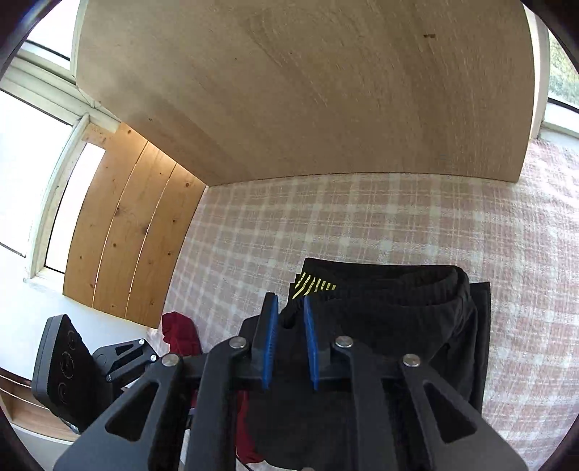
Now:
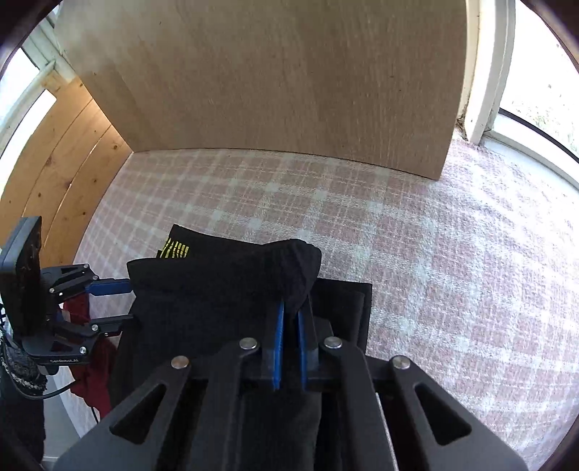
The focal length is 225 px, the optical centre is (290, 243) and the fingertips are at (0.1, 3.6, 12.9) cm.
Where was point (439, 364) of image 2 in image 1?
[536, 334]
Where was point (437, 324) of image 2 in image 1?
[532, 303]
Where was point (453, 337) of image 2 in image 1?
[543, 311]
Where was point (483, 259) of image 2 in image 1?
[557, 245]
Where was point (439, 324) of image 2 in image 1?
[534, 303]
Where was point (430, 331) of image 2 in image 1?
[528, 310]
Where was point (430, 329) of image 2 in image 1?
[528, 308]
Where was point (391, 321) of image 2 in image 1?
[504, 307]
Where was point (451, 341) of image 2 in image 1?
[542, 315]
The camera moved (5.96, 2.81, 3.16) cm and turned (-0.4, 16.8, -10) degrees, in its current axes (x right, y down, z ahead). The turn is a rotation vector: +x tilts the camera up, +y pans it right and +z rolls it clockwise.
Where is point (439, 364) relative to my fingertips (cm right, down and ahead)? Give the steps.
Match in image 1: (536, 334)
Lens distortion: too large to triangulate
Depth ≈ 10.9 cm
Right of the camera ≈ 9.9 cm
Down from the camera ≈ 8.1 cm
From the fingertips = (right, down, depth) − fingertips = (9.9, 8.1, 10.9) − (0.1, 3.6, 12.9) = (9.8, 4.5, -2.0) cm
Between the fingers? no
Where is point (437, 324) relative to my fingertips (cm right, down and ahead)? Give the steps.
Match in image 1: (532, 303)
Lens distortion: too large to triangulate
Depth ≈ 12.0 cm
Right of the camera ≈ 9.8 cm
Down from the camera ≈ 5.5 cm
From the fingertips = (right, down, depth) − fingertips = (9.8, 5.5, 12.0) − (0.1, 3.6, 12.9) = (9.7, 1.9, -0.9) cm
Between the fingers? no
